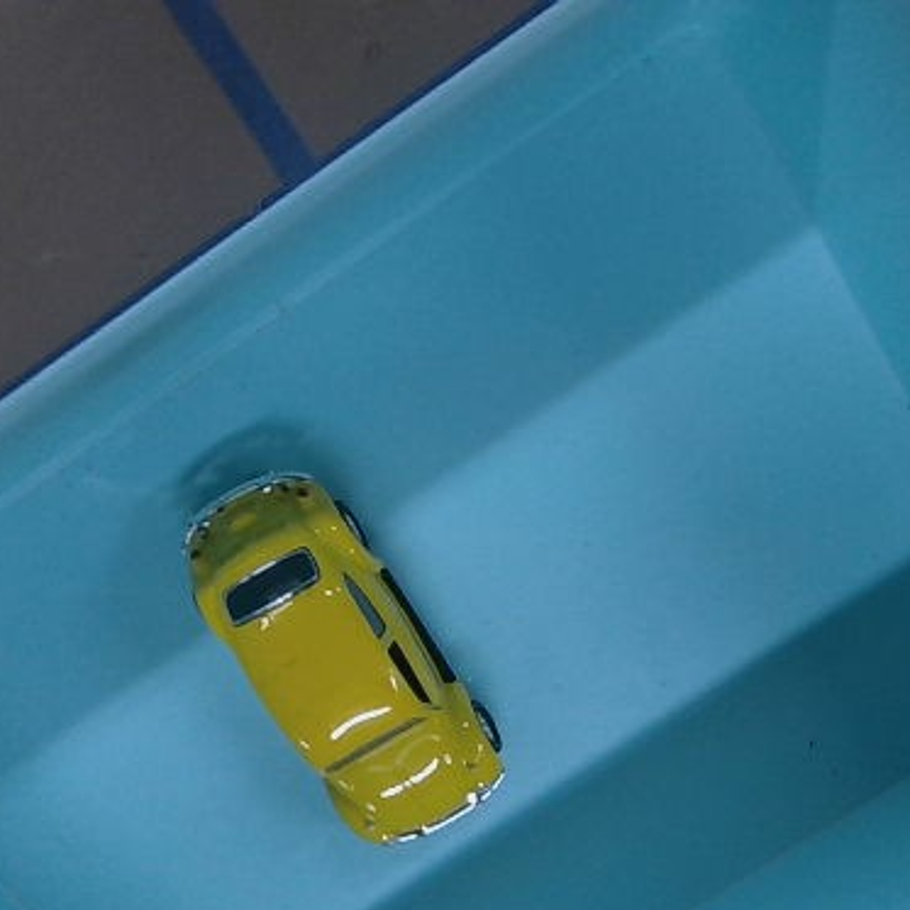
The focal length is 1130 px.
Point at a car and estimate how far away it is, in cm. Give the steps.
Pixel: (337, 652)
Endpoints: (226, 492), (452, 820)
Apparent span = √((452 − 226)² + (820 − 492)²) = 398 px
Physical span ≈ 10.3 cm
Distance from the camera = focal length × physical span ÷ apparent span = 1130 × 10.3 ÷ 398 = 29.2 cm
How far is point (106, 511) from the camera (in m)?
0.29
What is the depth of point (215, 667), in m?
0.31
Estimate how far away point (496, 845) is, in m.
0.34
